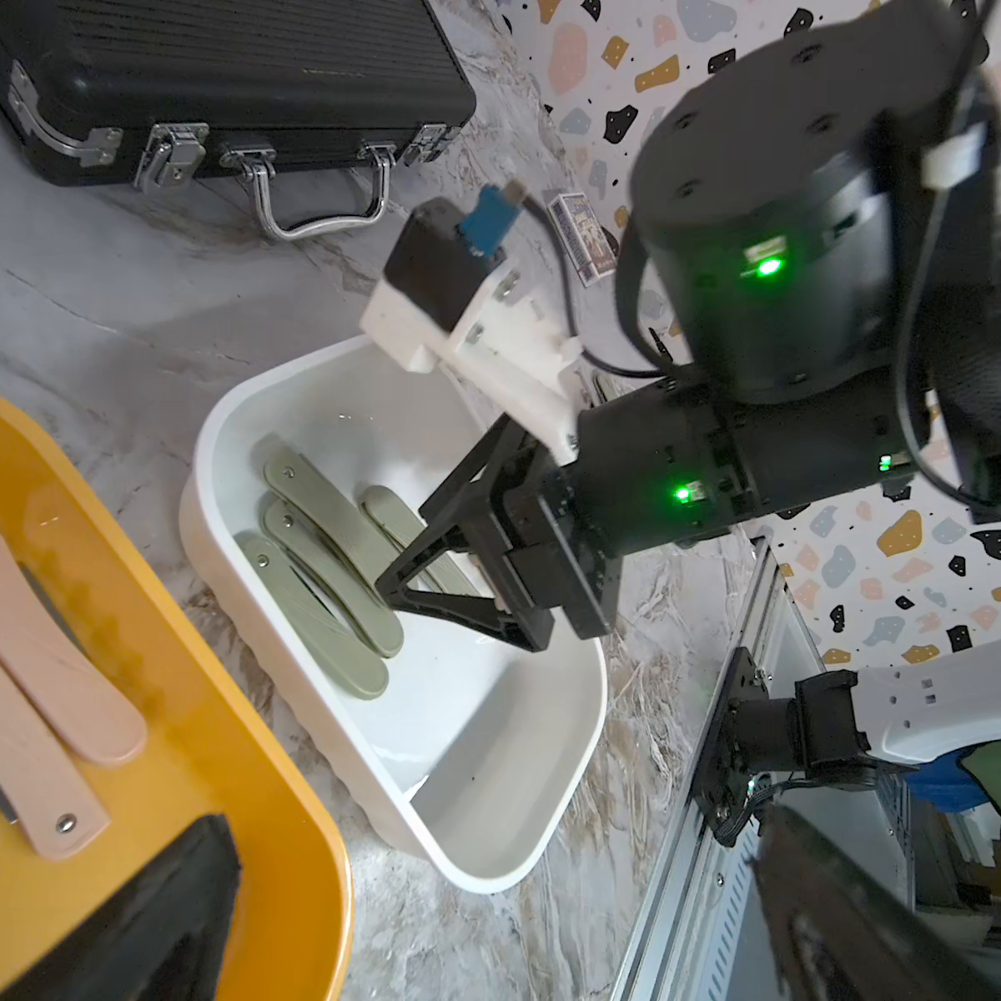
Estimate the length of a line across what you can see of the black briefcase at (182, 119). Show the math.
Actual span: about 27.5 cm
Opposite edges: (7, 119), (468, 119)
Span in pixels = 468 - 7 = 461 px
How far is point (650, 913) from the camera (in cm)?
41.7
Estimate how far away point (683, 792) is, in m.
0.485
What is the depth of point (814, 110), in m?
0.125
